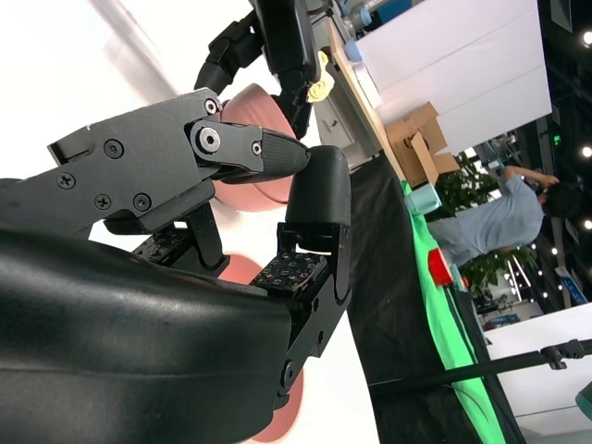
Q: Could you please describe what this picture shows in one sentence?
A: A black robotic gripper is close to pink, rounded dish-like objects on a white surface, with another black gripper nearby and a person, a cardboard box and green plants in the background.
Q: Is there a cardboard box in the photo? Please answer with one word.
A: Yes
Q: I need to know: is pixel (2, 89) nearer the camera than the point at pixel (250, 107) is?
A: Yes
